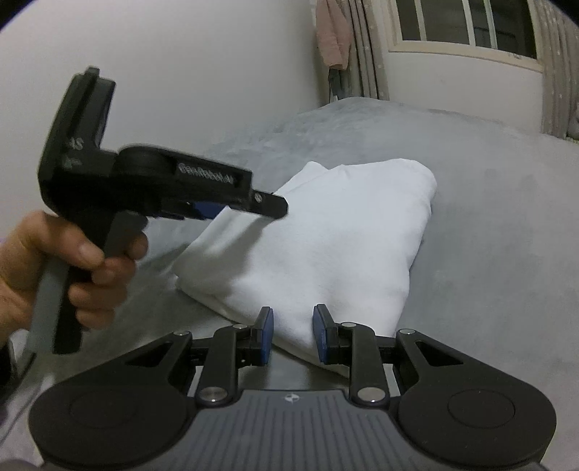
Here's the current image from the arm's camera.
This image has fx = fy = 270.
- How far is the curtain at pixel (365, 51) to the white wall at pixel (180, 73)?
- Around 1.579 m.
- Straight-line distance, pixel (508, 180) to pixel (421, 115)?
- Around 0.659 m.
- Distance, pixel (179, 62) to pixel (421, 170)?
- Around 1.398 m.
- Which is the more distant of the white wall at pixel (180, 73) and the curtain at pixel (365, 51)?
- The curtain.
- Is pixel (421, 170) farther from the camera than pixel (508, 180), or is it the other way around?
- Pixel (508, 180).
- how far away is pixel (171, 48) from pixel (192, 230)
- Around 1.306 m.
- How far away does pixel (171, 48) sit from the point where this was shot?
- Around 0.981 m.
